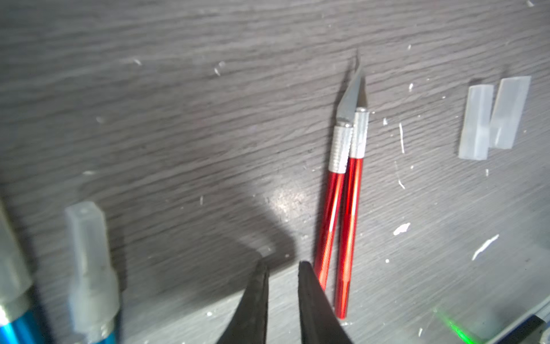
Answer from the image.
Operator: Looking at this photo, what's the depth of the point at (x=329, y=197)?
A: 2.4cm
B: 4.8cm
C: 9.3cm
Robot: C
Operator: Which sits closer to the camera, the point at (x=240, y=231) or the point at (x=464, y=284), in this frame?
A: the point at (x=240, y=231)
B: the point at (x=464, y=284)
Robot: A
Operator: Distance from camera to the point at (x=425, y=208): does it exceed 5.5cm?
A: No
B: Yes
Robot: B
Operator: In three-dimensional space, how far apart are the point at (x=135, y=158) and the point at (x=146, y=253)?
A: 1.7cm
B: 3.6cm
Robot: B
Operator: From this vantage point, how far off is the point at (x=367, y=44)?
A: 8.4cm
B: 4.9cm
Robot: A
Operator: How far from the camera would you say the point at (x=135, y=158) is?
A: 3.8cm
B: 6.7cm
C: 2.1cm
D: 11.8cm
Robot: B
